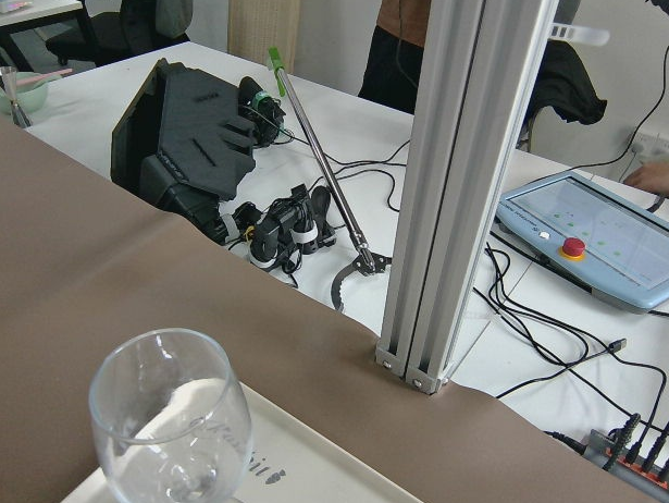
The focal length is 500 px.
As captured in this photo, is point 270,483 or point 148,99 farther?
point 148,99

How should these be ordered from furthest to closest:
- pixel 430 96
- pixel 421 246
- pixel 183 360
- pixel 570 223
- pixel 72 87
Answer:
1. pixel 72 87
2. pixel 570 223
3. pixel 421 246
4. pixel 430 96
5. pixel 183 360

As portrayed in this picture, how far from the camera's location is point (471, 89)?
298mm

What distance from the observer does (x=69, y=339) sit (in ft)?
1.638

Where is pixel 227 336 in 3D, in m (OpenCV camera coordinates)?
(-0.108, 0.087, 0.508)

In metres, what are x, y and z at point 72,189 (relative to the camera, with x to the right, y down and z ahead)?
(-0.366, -0.086, 0.699)

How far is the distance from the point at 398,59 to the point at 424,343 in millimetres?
1046

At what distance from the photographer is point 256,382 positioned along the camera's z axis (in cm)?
46.9

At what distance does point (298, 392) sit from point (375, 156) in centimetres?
66.4

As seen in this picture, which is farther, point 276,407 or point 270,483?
point 276,407

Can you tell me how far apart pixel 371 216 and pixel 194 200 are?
0.301 meters

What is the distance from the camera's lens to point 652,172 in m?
1.026

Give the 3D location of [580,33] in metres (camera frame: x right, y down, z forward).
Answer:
(0.138, -0.122, 0.283)

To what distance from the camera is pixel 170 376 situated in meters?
0.260

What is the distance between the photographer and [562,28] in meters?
0.285

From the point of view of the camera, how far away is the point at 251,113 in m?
0.978

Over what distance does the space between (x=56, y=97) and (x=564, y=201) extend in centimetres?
112.0

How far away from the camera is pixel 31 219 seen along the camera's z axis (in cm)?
64.6

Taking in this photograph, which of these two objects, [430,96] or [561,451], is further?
[561,451]

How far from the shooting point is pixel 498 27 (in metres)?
0.275

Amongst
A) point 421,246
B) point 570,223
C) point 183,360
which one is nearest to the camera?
point 183,360

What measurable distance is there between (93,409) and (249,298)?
32.8 cm

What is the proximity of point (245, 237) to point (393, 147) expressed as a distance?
432mm
